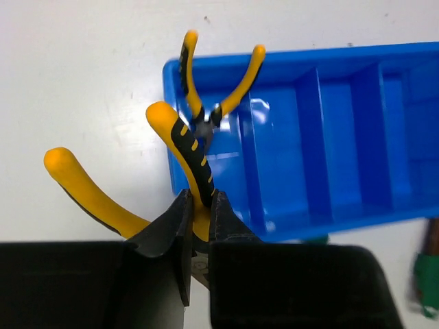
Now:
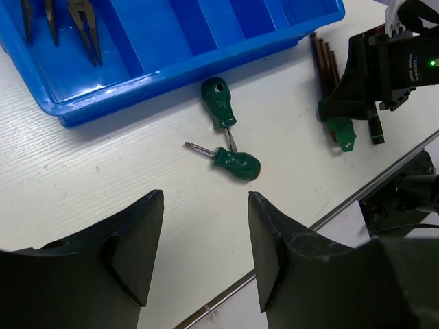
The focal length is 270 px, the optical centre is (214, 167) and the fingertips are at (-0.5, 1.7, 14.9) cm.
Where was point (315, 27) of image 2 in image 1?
[435, 214]
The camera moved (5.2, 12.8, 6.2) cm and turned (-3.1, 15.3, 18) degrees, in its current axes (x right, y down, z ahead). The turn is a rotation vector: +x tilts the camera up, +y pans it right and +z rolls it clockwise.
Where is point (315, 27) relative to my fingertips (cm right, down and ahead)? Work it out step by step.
Match in image 1: (435, 214)
Lens distortion: small
With the camera's turn undone = (435, 214) rotated by (3.1, -15.3, -18) degrees = (336, 144)
Disparity in y = 144 - 27 = 117 px
Pixels from centre = 144 - 167 = -23 px
Depth = (focal length * move down - pixels from centre * move ahead) / disparity = (270 * 12.8 - (-23) * 6.2) / 117 = (3456 - (-142.6)) / 117 = 3598.6 / 117 = 30.8 cm
Right of the camera ~ 11.7 cm
Down from the camera ~ -16.1 cm
Offset = (right, down, depth) - fingertips = (11.7, -16.1, 30.8) - (-0.5, 1.7, 14.9) = (12.2, -17.8, 15.9) cm
Is that point where the fingertips would close? no
